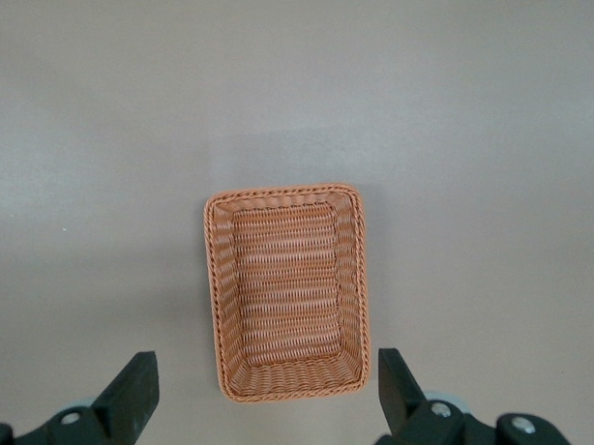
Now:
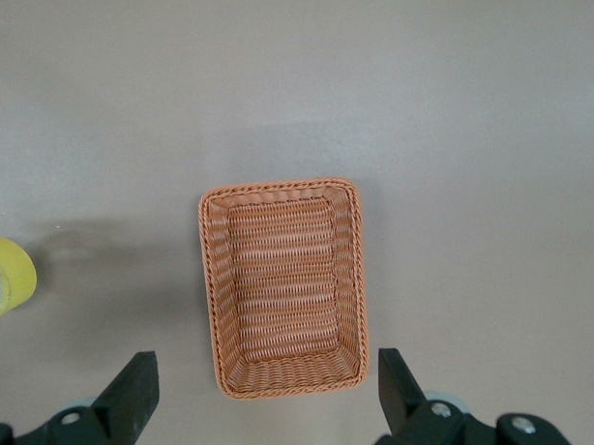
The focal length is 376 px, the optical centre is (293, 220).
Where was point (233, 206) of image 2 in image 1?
[238, 211]
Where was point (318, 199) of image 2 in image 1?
[322, 205]
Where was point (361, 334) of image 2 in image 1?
[363, 338]
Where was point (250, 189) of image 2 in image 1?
[254, 193]
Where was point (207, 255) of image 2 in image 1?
[212, 259]
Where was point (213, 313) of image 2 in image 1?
[217, 316]
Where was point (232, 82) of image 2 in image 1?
[238, 89]
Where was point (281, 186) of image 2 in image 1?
[285, 191]
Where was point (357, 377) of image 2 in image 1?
[359, 382]
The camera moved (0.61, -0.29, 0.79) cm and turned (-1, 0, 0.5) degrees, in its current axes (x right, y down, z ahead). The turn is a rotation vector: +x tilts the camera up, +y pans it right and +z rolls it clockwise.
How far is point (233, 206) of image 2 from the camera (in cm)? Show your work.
In image 1: (238, 211)
Lens distortion: small
Without the rotation = (238, 211) rotated by (1, 0, -0.5) degrees = (238, 205)
Parallax in x = 238 - 233 = 5 px, too small to triangulate
Depth ~ 60.9 cm
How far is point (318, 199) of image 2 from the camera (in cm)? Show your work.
In image 1: (322, 205)
Lens distortion: small
Without the rotation = (322, 205) rotated by (1, 0, -0.5) degrees = (322, 198)
Parallax in x = 322 - 318 = 4 px, too small to triangulate
Depth ~ 61.9 cm
